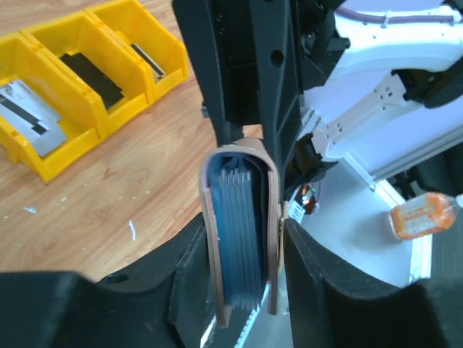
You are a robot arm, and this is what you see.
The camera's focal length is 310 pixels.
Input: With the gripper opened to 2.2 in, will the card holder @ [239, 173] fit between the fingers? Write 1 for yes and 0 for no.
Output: 1
